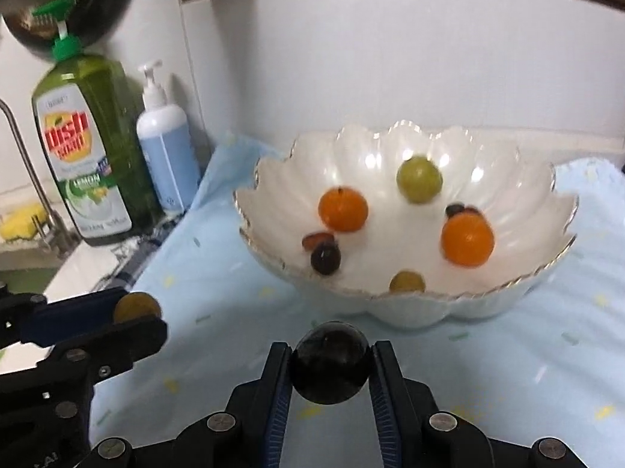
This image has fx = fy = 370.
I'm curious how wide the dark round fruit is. My estimate is 28 millimetres.
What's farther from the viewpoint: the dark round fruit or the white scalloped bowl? The more distant is the white scalloped bowl.
